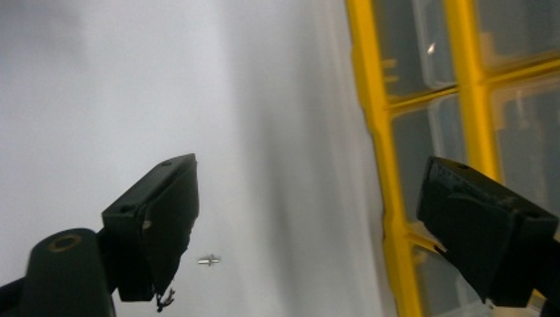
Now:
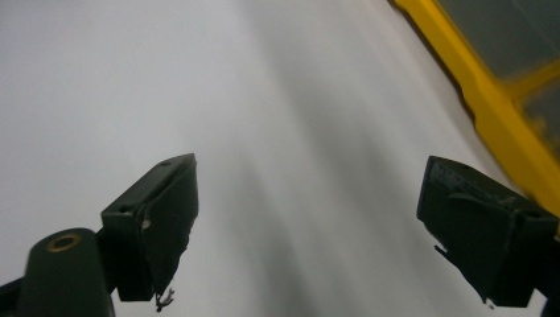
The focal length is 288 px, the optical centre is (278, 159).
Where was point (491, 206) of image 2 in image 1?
on the gripper
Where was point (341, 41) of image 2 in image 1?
[311, 151]
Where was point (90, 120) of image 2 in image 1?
[92, 183]
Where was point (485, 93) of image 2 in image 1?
[395, 232]
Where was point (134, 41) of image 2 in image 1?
[138, 116]
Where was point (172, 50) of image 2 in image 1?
[169, 132]
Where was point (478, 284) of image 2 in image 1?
on the gripper
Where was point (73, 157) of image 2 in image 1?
[76, 211]
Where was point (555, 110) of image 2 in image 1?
[427, 266]
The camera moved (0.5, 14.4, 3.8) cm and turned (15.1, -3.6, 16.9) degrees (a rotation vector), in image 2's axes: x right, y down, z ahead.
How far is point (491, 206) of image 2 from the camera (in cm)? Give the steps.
Match in image 1: it moves with the camera, so can't triangulate
Depth ≈ 6.8 cm
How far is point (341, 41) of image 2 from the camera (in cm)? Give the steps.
Match in image 1: (311, 151)
Lens distortion: small
Without the rotation = (311, 151) rotated by (-15.1, 3.6, -16.9) degrees = (338, 215)
Shift in y = 215 - 41 = 174 px
Pixels from centre = 215 - 159 = 56 px
Depth = (focal length × move down - pixels from centre × move ahead) / shift = (288 × 14.4 - 56 × 3.8) / 174 = (4147.2 - 212.8) / 174 = 3934.4 / 174 = 22.6 cm
